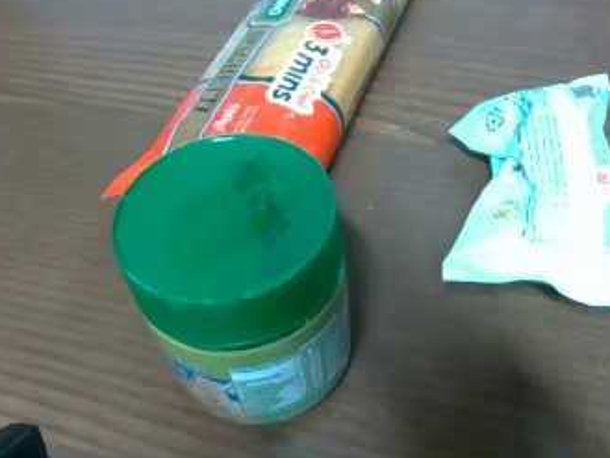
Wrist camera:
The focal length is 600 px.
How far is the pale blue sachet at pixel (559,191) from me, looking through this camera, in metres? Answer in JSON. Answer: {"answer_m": 0.221}
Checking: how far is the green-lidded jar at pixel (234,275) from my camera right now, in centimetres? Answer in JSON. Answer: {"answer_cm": 16.1}
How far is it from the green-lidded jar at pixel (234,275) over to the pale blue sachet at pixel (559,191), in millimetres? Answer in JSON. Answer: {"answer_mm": 132}
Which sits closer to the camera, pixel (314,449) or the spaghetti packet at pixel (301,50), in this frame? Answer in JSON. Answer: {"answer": "pixel (314,449)"}
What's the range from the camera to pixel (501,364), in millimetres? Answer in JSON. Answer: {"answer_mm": 223}
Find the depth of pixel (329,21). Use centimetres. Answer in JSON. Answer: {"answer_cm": 32.7}
